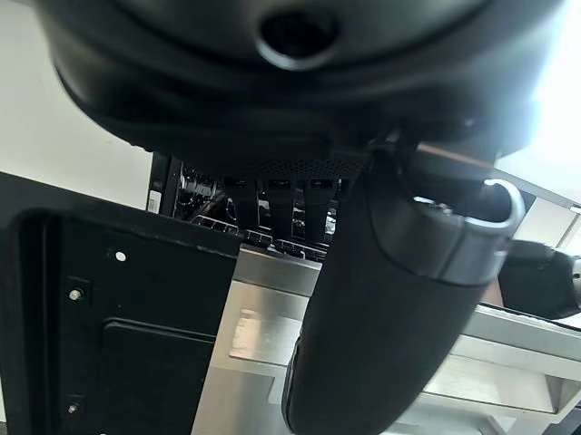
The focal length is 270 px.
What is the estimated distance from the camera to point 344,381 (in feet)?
0.248

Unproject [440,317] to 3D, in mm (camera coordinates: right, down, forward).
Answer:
(31, 20, 63)

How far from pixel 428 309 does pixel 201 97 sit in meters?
0.065

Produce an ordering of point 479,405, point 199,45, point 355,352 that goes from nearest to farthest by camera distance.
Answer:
point 199,45, point 355,352, point 479,405

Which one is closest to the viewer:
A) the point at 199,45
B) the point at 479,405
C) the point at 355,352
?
the point at 199,45

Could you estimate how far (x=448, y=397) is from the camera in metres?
0.232

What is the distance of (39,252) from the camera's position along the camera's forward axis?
0.218 feet

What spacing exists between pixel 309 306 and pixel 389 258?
0.033 m

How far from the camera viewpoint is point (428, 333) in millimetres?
65

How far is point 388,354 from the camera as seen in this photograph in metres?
0.069

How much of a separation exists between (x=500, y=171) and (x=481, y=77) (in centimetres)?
63.6

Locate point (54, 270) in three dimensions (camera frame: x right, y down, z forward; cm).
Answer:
(-6.4, 1.0, 7.0)

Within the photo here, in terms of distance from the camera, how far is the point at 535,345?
0.700 ft

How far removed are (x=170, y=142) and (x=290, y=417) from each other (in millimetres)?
93

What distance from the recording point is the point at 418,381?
0.237 ft

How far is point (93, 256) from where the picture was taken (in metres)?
0.070

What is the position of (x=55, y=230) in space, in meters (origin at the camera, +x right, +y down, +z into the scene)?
(-0.060, 0.000, 0.065)

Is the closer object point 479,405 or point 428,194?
point 428,194

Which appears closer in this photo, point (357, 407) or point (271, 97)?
point (271, 97)

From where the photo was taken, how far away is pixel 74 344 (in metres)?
0.078

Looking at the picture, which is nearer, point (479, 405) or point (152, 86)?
point (152, 86)

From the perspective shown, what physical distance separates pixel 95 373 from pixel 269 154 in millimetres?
87
